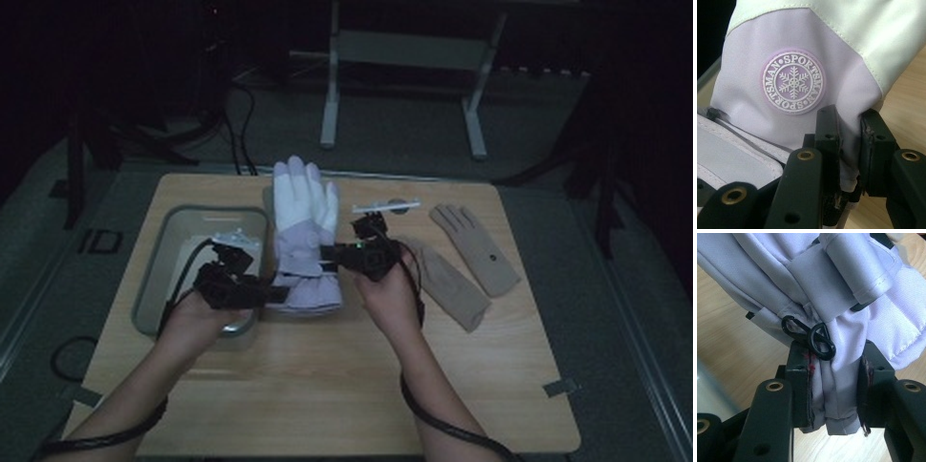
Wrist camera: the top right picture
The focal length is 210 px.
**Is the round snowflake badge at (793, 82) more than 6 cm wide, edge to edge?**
No

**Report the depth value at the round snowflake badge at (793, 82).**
Approx. 91 mm

